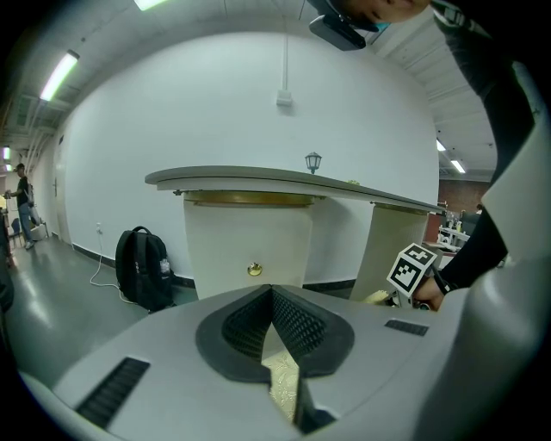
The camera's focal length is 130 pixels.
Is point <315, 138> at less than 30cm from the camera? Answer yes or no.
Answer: no
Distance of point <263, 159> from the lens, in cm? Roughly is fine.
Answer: 71cm
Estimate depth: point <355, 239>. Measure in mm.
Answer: 856mm
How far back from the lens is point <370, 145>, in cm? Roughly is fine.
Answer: 72cm
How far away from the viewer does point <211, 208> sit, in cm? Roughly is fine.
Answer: 23cm
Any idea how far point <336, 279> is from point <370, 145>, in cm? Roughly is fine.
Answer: 104cm
